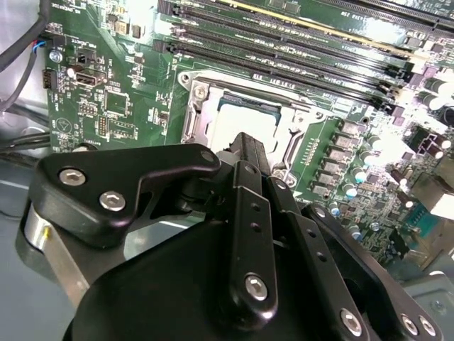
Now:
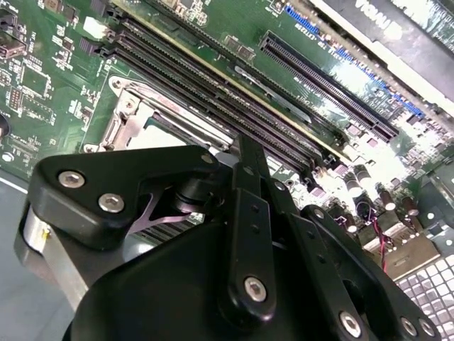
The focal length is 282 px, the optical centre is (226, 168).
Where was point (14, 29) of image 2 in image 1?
[95, 63]
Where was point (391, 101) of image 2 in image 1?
[442, 0]
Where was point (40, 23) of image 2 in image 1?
[114, 49]
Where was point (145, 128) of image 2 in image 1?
[218, 110]
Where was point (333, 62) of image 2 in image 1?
out of view
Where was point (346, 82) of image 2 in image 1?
out of view
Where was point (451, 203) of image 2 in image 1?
out of view
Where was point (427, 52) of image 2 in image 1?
out of view
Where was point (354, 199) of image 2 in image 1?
[437, 112]
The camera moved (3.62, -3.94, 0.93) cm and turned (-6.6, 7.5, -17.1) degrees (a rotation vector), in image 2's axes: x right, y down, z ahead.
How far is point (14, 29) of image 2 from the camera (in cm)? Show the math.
In image 1: (95, 63)
Lens distortion: small
Without the rotation = (95, 63) rotated by (6.6, -7.5, 17.1) degrees = (86, -30)
Shift in x = 86 - 14 = 72 px
Pixels from centre = 86 - 226 = -140 px
Depth = (focal length * move right - pixels from centre * move ahead) / shift = (282 * 3.62 - (-140) * 0.93) / 72 = (1020.84 - (-130.2)) / 72 = 1151.04 / 72 = 16.0 cm
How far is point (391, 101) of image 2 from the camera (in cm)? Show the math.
In image 1: (442, 0)
Lens distortion: small
Without the rotation = (442, 0) rotated by (6.6, -7.5, 17.1) degrees = (441, 38)
Shift in y = 38 - 101 = -63 px
Pixels from centre = 38 - 168 = -130 px
Depth = (focal length * move down - pixels from centre * move ahead) / shift = (282 * (-3.94) - (-130) * 0.93) / (-63) = (-1111.08 - (-120.9)) / (-63) = -990.18 / (-63) = 15.7 cm
